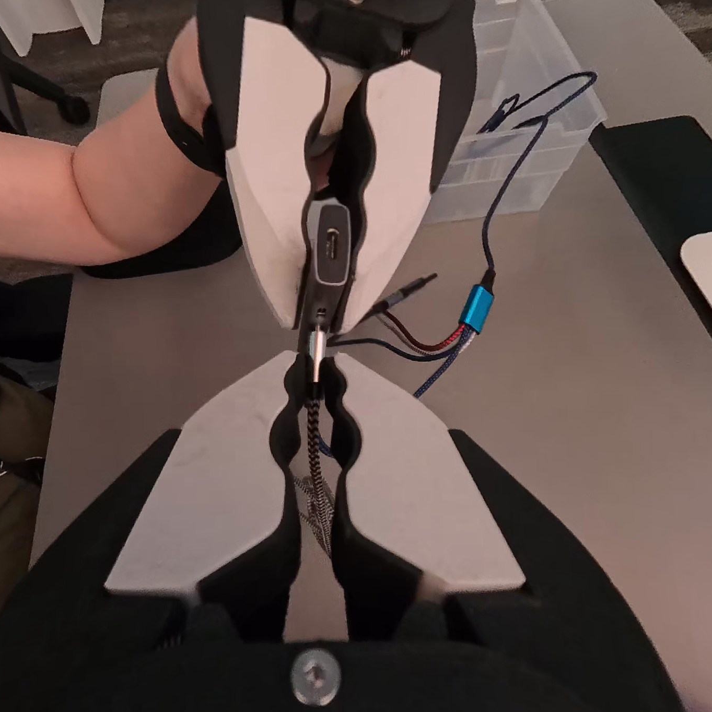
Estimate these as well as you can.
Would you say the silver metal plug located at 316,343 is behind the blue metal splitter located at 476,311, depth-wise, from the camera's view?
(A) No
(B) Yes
(A) No

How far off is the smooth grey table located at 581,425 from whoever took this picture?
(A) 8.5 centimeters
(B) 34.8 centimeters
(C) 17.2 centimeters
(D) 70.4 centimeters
(B) 34.8 centimeters

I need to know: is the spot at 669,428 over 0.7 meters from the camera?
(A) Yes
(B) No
(B) No

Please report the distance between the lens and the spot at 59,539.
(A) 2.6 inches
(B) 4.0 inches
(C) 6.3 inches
(A) 2.6 inches

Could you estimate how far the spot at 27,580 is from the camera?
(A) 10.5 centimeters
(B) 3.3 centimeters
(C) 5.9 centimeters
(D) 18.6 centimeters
(C) 5.9 centimeters

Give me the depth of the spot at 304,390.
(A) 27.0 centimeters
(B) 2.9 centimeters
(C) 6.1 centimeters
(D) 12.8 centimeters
(D) 12.8 centimeters

